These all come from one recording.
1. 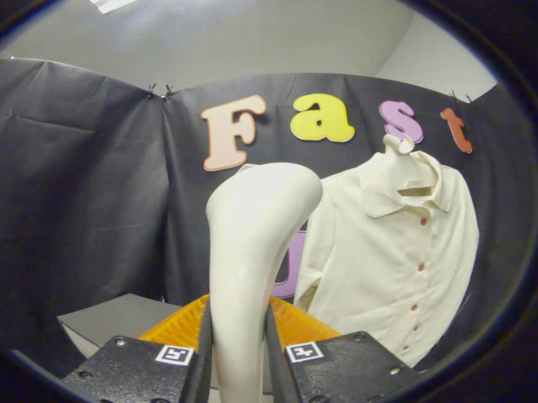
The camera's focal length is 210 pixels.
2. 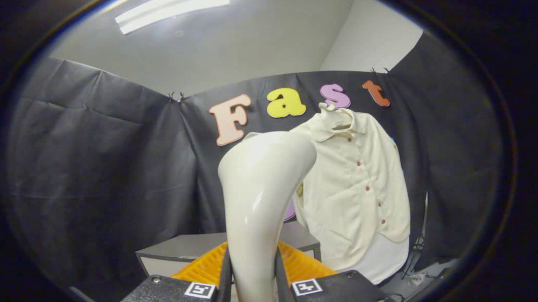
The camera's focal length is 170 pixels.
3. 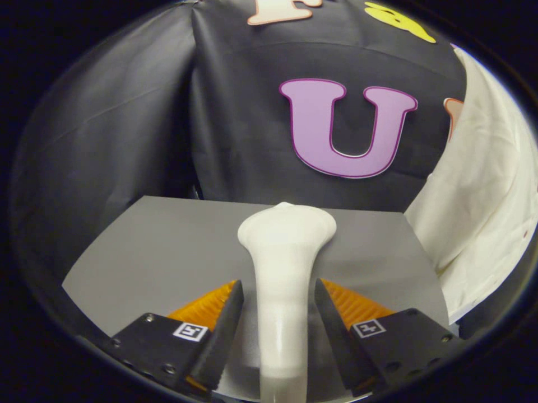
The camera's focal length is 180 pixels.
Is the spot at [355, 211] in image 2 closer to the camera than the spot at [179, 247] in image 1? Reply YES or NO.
YES
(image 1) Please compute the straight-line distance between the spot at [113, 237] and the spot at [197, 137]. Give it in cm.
53.5
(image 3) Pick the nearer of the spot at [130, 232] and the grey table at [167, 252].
grey table at [167, 252]
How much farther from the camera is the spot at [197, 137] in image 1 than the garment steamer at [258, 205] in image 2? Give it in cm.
64.5
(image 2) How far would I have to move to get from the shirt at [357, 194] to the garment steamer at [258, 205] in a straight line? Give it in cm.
45.4
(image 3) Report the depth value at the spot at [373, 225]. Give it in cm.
22.1
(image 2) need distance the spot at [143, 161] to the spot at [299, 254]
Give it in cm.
75.9
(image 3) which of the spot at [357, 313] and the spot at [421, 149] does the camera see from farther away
spot at [421, 149]
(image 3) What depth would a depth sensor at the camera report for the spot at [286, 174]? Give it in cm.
50.6
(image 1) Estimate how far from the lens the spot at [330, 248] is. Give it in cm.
33.2
